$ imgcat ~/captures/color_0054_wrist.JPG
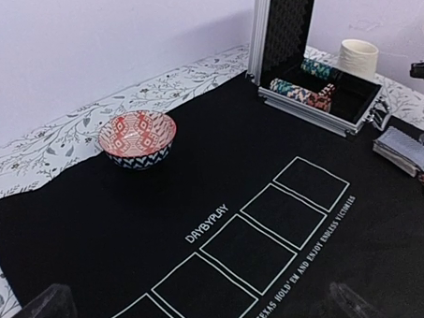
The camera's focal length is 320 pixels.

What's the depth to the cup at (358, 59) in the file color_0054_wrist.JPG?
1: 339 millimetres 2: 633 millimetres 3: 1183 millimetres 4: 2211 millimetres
2
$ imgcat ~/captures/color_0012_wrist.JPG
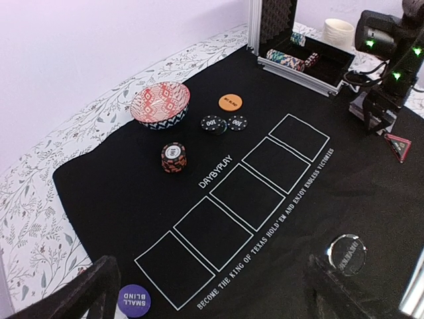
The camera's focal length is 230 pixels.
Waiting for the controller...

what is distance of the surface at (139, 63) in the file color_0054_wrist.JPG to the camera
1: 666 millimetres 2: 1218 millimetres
1
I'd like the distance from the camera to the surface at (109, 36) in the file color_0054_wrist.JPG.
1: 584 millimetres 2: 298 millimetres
1
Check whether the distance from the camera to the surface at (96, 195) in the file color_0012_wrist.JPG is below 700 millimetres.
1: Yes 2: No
1
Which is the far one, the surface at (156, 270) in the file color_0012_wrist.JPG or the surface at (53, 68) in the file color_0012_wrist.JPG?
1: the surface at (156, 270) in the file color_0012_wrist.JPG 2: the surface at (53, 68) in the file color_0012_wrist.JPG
2
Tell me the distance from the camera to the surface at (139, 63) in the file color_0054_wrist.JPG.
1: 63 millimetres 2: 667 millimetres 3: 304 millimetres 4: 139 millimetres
2
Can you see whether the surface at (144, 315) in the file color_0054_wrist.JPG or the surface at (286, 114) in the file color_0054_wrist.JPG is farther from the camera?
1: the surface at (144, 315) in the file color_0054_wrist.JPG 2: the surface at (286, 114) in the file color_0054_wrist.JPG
2
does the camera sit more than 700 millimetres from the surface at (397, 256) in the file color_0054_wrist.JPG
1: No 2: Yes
1
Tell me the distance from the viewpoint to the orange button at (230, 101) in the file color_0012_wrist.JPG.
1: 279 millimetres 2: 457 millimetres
2
